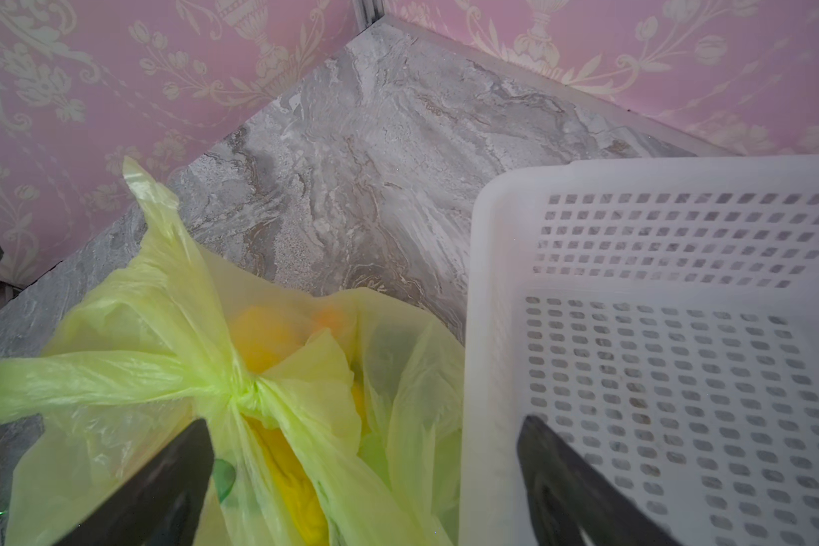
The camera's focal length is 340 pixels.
Moving sideways at a steady speed, the white basket at (653, 323) would exit the picture quickest by heading which way, right or left?
Answer: Right.
If this photo were printed mirror-reversed across a two-page spread, which page would the white basket at (653, 323) be on, right or left?
Answer: Left.
